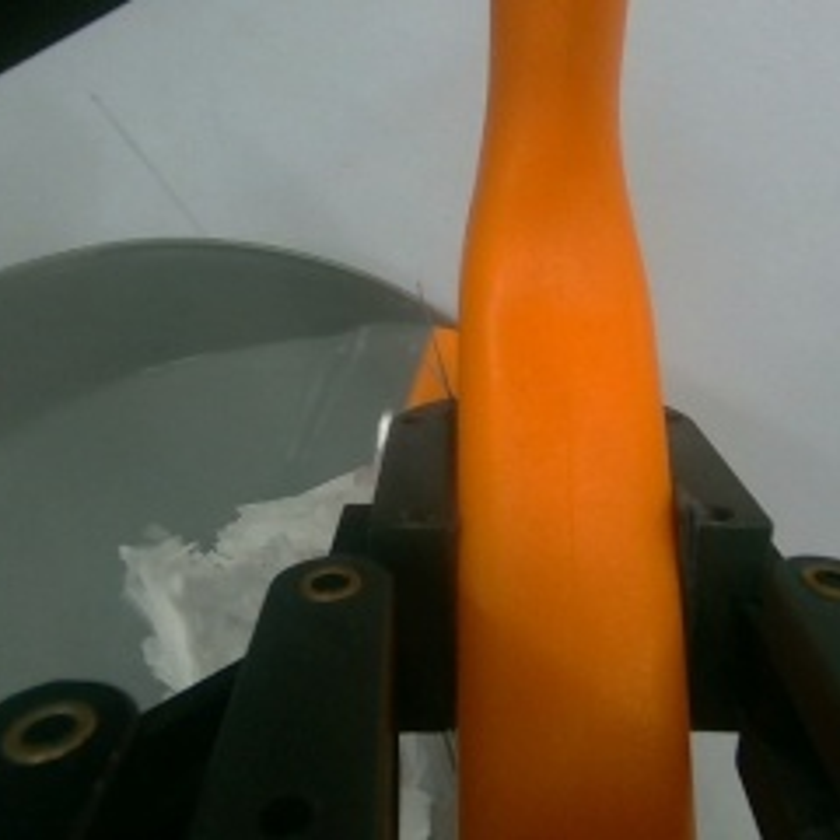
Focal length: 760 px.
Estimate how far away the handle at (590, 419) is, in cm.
8.6
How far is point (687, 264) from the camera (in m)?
0.193
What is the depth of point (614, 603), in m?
0.077
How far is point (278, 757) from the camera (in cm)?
5.2
